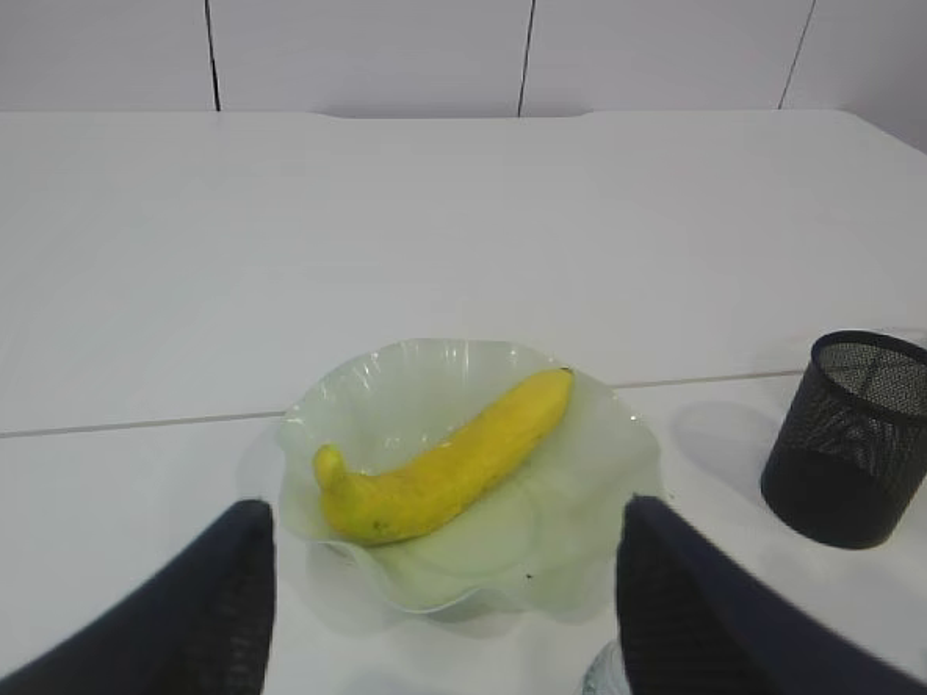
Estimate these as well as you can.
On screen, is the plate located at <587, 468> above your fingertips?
Yes.
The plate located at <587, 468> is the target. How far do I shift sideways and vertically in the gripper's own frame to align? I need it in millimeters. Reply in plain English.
Move the gripper 91 mm to the right and 161 mm down.
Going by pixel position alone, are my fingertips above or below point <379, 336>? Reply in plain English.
The fingertips appear below point <379, 336> in the image.
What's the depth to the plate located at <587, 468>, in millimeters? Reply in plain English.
I'd say 472 mm.
